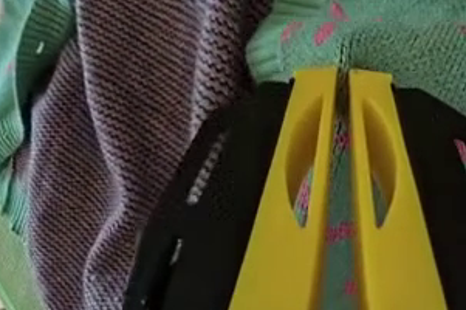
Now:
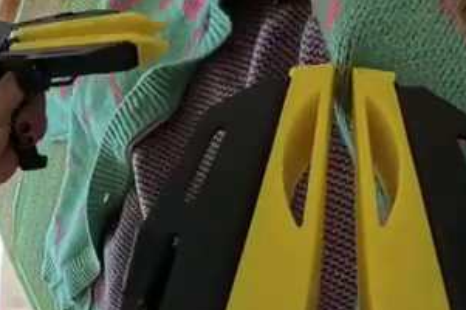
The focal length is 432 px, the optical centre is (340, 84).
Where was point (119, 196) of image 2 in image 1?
[56, 46]
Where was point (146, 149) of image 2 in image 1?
out of view
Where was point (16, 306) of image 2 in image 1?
out of view
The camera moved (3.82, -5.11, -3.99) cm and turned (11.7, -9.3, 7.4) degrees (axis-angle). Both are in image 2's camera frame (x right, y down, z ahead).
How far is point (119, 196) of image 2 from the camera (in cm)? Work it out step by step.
Match in image 1: (56, 46)
Lens distortion: too large to triangulate
Estimated depth ≈ 42.8 cm
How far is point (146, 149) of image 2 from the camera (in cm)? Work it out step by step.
Match in image 1: out of view, so can't triangulate
Estimated depth ≈ 39.2 cm
